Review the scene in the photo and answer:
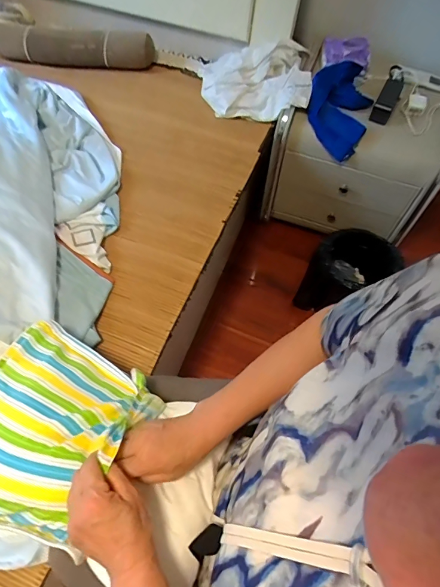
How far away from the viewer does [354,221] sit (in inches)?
54.02

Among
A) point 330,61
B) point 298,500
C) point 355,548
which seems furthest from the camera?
point 330,61

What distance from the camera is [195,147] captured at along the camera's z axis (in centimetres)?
114.4

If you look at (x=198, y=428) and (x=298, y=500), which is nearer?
(x=298, y=500)

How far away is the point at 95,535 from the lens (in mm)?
381

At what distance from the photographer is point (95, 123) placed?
1.12 meters

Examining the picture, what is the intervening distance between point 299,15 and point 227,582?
1.28 meters

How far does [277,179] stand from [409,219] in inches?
18.98

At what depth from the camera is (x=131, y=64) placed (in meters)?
1.25

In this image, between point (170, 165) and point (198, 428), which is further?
point (170, 165)

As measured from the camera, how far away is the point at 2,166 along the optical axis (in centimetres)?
87.9

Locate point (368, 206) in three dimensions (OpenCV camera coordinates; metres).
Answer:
(0.483, -0.284, 1.283)

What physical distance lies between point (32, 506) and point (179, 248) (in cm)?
61.7

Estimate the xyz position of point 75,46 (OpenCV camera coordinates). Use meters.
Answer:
(-0.440, -0.752, 1.209)

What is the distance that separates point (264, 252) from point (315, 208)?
244mm

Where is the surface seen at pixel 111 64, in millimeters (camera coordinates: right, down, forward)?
(-342, -719, 1250)

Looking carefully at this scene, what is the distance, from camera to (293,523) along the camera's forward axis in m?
0.30

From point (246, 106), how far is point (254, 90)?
0.05m

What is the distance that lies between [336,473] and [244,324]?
0.98m

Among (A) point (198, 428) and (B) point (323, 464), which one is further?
(A) point (198, 428)

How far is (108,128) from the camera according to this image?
3.762 ft

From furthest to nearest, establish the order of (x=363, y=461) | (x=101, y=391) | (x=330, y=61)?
1. (x=330, y=61)
2. (x=101, y=391)
3. (x=363, y=461)

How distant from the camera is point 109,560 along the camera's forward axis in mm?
383
